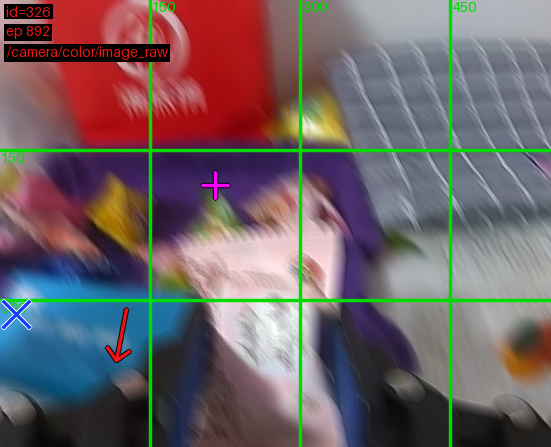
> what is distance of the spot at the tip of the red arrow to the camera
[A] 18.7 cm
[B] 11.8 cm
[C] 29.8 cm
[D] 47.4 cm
A
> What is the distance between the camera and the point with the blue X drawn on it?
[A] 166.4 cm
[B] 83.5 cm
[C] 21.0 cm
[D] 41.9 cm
C
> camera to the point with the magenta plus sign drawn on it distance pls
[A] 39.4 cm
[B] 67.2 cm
A
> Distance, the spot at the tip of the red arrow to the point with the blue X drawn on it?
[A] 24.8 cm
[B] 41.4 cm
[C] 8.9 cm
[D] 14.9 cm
C
